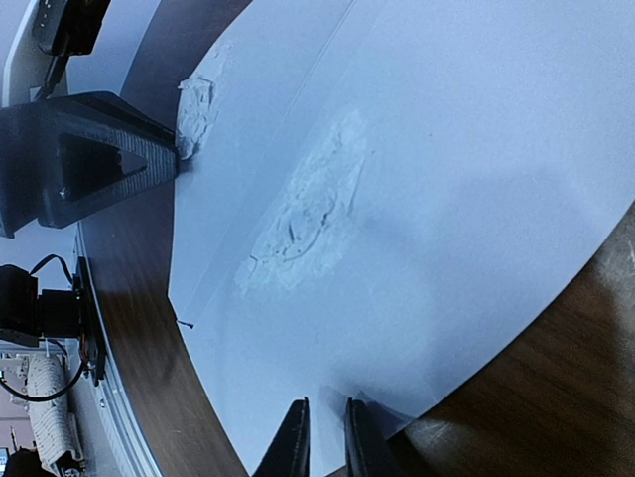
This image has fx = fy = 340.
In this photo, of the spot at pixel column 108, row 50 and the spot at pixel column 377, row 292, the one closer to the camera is the spot at pixel column 377, row 292.
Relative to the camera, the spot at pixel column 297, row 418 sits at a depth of 79 millimeters.
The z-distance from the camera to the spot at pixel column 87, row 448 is 414 millimeters.
